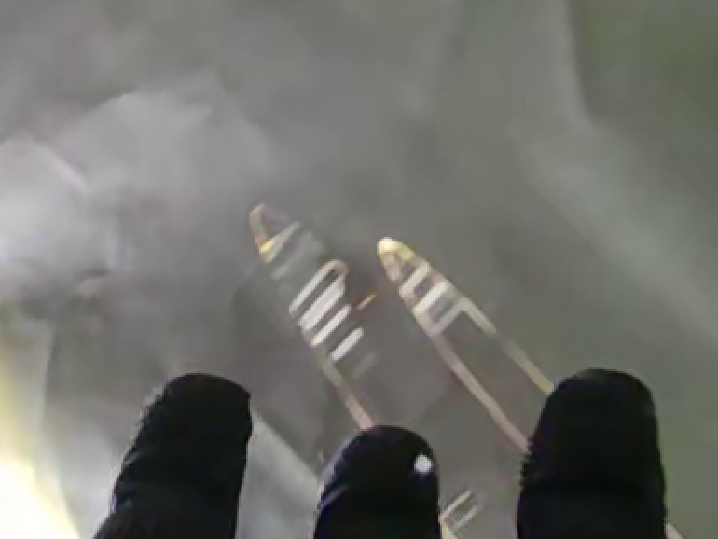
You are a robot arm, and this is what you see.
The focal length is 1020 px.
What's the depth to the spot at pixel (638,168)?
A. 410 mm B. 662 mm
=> B.
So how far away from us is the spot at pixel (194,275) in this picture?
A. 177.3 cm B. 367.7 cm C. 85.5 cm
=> C.
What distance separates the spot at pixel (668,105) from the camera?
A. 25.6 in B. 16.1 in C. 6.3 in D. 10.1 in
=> A.
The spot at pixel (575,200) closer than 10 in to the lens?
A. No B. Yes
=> A.
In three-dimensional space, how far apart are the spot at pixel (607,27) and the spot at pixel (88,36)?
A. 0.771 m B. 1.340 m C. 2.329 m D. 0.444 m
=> D.
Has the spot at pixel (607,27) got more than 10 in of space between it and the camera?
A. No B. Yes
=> B.
